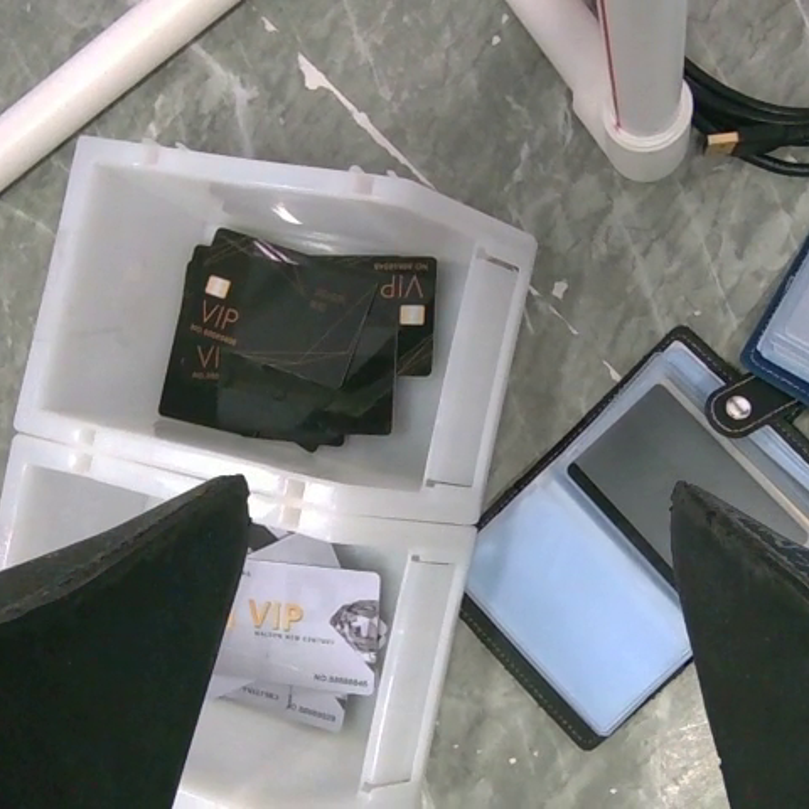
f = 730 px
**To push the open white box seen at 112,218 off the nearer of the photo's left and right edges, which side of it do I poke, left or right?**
Right.

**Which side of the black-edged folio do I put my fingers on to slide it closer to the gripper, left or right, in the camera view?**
Right.

